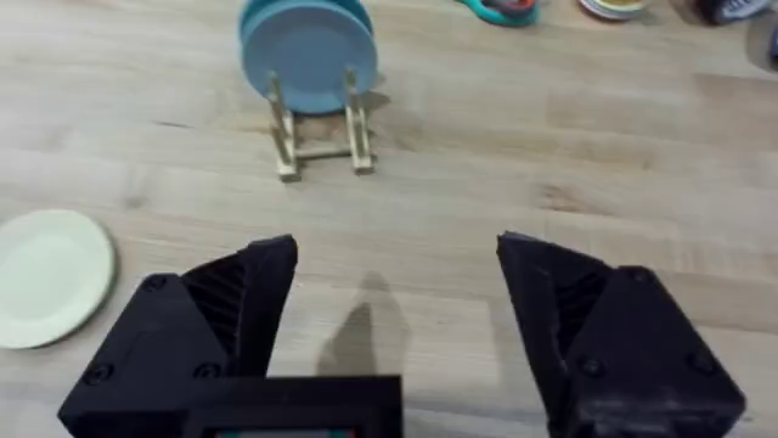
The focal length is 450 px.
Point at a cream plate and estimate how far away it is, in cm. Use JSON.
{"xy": [49, 279], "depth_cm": 36.4}
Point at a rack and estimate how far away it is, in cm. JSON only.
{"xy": [319, 138], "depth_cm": 42.6}
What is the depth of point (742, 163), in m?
0.438
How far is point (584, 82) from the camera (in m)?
0.467
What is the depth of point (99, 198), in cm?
39.4
